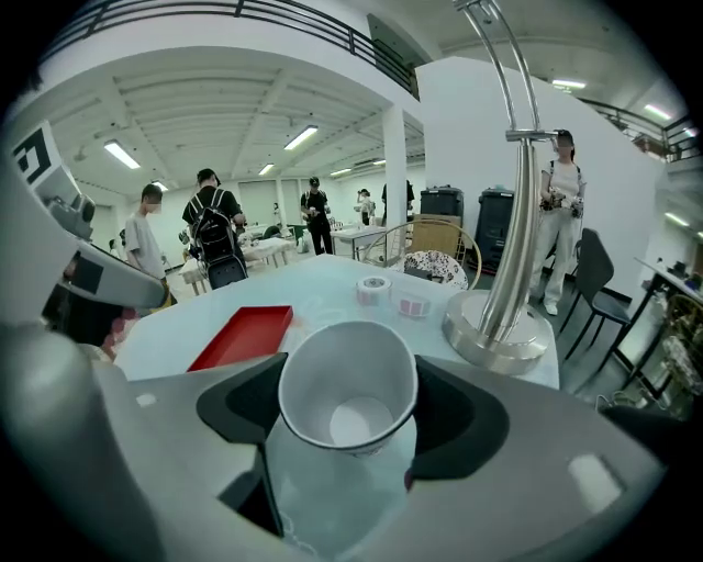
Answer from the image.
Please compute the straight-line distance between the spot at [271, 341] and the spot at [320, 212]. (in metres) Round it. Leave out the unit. 2.8
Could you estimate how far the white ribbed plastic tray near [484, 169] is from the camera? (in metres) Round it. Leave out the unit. White ribbed plastic tray not visible.
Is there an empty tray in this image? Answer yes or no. Yes.
